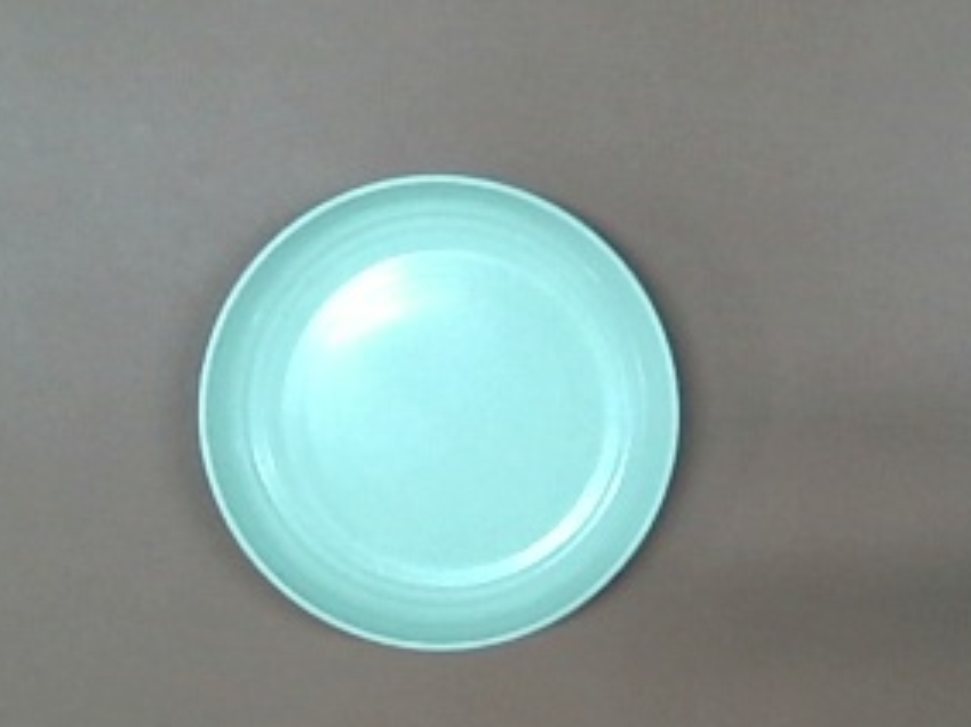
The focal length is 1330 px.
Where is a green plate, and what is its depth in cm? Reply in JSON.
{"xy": [440, 413], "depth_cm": 57.5}
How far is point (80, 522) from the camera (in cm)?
57.6
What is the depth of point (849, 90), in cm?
57.7
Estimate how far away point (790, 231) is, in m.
0.581
